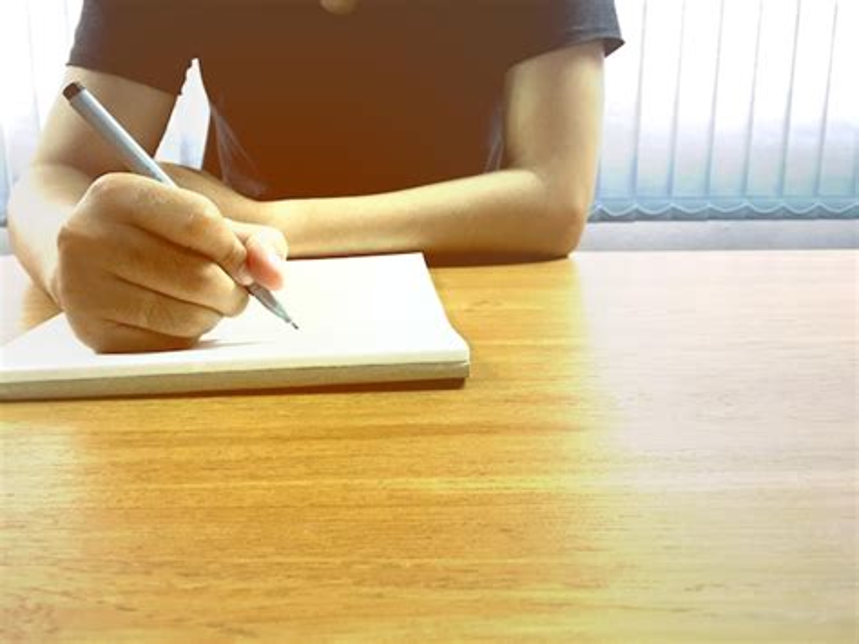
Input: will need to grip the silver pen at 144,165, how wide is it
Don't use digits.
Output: eight millimetres
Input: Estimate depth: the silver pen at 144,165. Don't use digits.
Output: six hundred six millimetres
